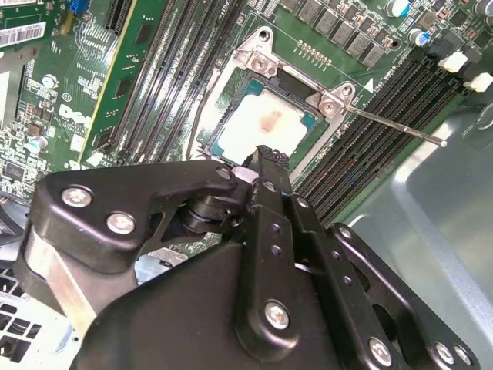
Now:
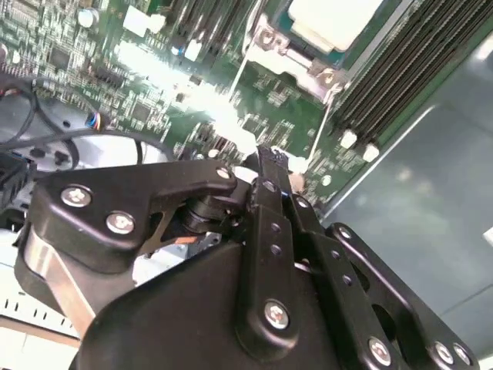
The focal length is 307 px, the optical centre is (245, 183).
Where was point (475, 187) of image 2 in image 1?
hidden
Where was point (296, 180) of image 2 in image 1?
hidden
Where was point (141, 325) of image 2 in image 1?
on the gripper
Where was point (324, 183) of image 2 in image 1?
hidden
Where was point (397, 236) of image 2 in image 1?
hidden
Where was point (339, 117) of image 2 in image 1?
hidden
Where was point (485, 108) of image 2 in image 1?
[396, 238]
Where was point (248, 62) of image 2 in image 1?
hidden
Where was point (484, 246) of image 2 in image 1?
hidden
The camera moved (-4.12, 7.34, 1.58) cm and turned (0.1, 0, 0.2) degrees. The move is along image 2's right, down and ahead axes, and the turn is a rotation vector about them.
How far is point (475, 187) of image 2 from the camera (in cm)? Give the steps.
Same point in image 1: hidden, so can't triangulate
Estimated depth ~ 19.2 cm
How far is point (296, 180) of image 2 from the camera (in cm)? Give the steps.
Same point in image 1: hidden, so can't triangulate
Estimated depth ~ 23.7 cm
